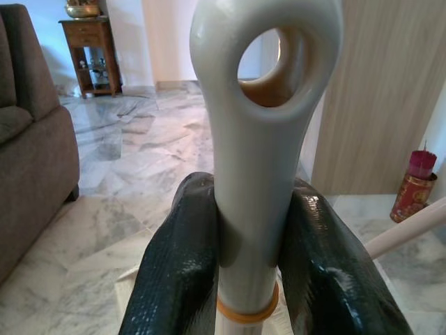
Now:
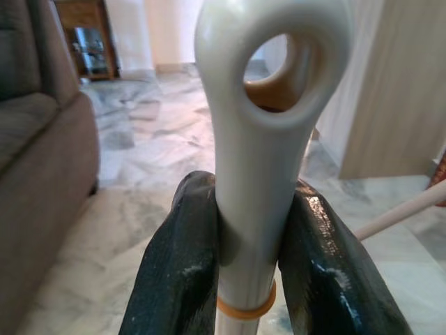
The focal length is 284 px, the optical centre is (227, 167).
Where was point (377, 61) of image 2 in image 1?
[335, 82]
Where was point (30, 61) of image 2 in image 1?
[7, 78]
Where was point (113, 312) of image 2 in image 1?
[66, 311]
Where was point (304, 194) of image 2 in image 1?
on the gripper
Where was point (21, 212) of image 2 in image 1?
out of view
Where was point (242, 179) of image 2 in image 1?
moved
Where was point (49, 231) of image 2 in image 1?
[12, 232]
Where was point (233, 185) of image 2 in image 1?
moved
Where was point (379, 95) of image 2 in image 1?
[341, 114]
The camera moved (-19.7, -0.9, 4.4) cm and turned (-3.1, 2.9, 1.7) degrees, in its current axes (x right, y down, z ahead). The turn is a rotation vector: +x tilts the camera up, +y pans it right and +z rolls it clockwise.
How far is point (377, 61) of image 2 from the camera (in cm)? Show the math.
Same point in image 1: (335, 82)
Lens distortion: small
Without the rotation = (335, 82) rotated by (3.1, -2.9, -1.7) degrees = (318, 64)
Shift in x = 318 - 377 = -59 px
Pixels from centre = 318 - 227 = 91 px
Depth = (focal length × move right - pixels from centre × move ahead) / shift = (284 × (-19.7) - 91 × 4.4) / (-59) = (-5594.8 - 400.4) / (-59) = -5995.2 / (-59) = 101.6 cm
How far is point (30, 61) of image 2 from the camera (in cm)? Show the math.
Same point in image 1: (7, 78)
Lens distortion: small
Without the rotation = (7, 78) rotated by (3.1, -2.9, -1.7) degrees = (-24, 64)
Shift in x = -24 - 30 = -54 px
Pixels from centre = -24 - 227 = -251 px
Depth = (focal length × move right - pixels from centre × move ahead) / shift = (284 × (-19.7) - (-251) × 4.4) / (-54) = (-5594.8 - (-1104.4)) / (-54) = -4490.4 / (-54) = 83.2 cm
